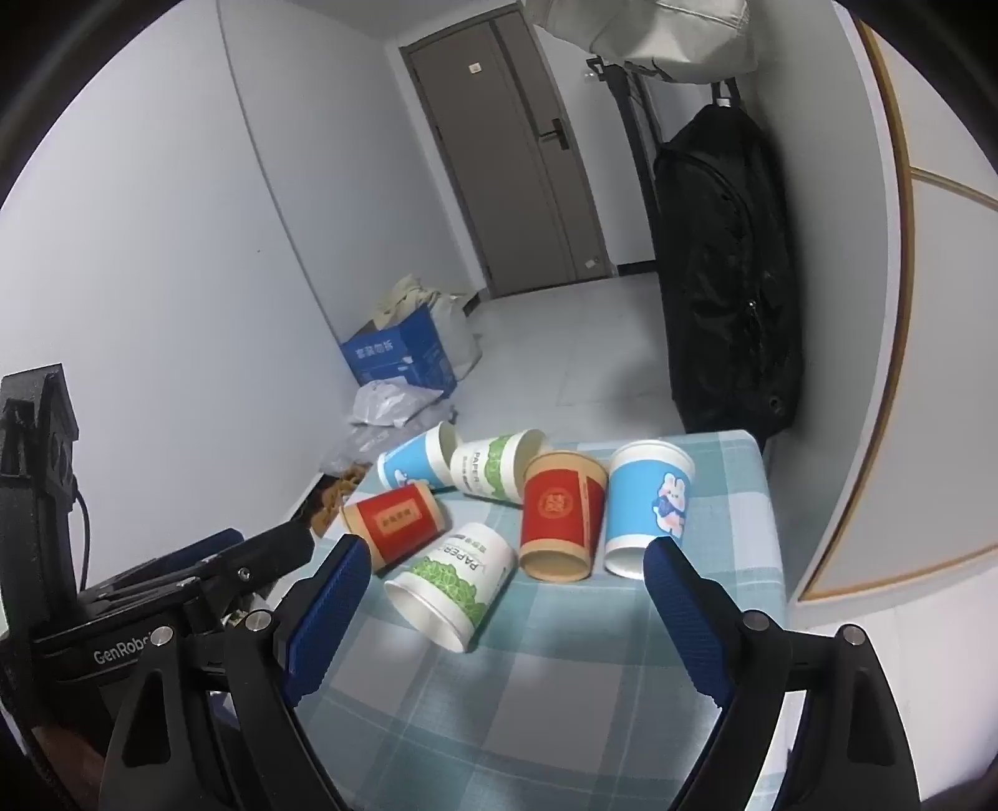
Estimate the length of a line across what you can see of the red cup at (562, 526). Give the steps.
True span ~ 9.8 cm
Opposite edges: (559, 582), (567, 451)
Apparent span = sqrt((567 - 559)**2 + (582 - 451)**2) = 131 px
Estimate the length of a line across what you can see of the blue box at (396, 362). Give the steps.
True span ~ 35.0 cm
Opposite edges: (356, 379), (442, 345)
Apparent span = sqrt((442 - 356)**2 + (379 - 345)**2) = 92 px
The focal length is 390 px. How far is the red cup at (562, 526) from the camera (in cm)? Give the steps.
Distance = focal length * true span / apparent span = 390 * 9.8 / 131 = 29.2 cm
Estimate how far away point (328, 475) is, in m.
1.172
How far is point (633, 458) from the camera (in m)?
0.259
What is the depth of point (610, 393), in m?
1.198
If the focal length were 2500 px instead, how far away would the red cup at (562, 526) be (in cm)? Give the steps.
Distance = focal length * true span / apparent span = 2500 * 9.8 / 131 = 187.0 cm
